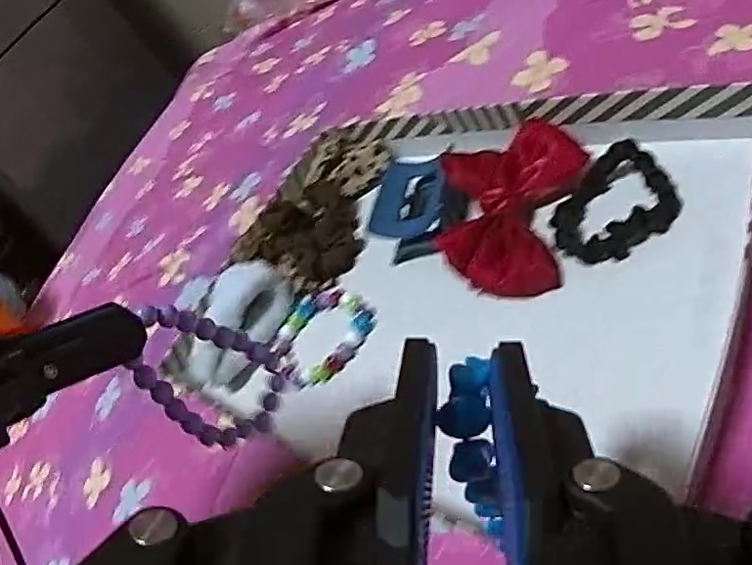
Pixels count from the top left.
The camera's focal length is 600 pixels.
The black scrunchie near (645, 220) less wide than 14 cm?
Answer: Yep
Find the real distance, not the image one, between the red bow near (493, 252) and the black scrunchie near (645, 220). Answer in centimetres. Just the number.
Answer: 7.9
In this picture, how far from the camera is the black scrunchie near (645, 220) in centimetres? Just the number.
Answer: 27.4
